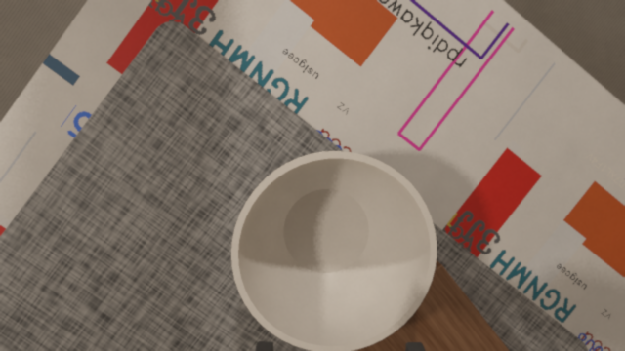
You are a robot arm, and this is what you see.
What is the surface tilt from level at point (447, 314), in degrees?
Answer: 0 deg
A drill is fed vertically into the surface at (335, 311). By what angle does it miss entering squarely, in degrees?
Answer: 64 deg
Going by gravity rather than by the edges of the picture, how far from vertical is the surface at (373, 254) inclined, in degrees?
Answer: 46 deg
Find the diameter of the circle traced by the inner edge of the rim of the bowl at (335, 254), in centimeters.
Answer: 10.1 cm
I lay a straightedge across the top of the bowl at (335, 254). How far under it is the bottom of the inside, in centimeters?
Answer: 5.1 cm
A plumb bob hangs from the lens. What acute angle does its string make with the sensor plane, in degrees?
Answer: 83 deg
